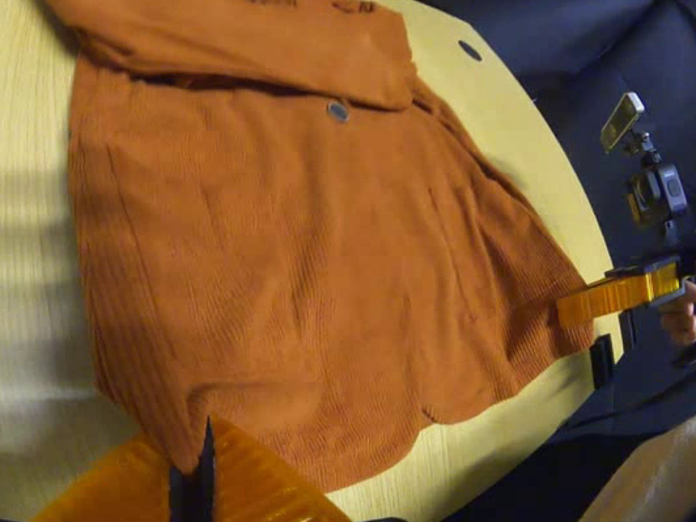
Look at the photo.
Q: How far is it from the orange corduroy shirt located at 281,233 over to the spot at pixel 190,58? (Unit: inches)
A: It comes to 6.7in.
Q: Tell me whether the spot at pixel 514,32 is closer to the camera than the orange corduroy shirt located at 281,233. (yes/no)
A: No
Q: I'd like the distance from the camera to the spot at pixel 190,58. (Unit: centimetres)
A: Depth: 26.7cm.
